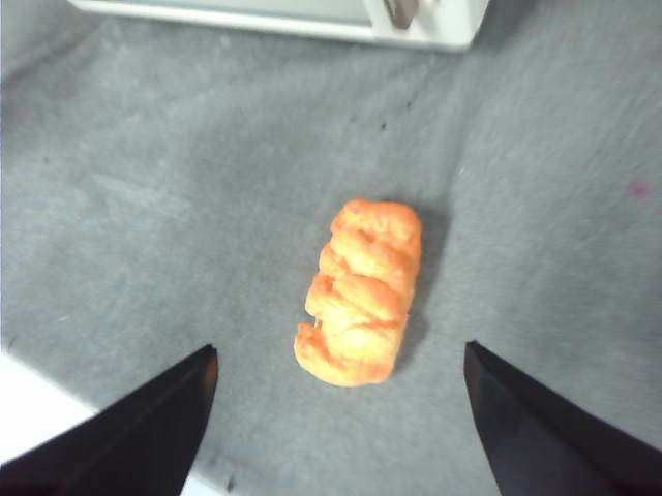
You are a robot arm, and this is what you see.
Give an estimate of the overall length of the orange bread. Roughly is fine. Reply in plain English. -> around 4in
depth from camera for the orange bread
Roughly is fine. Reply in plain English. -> I'd say 10in.
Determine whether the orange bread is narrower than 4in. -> Yes.
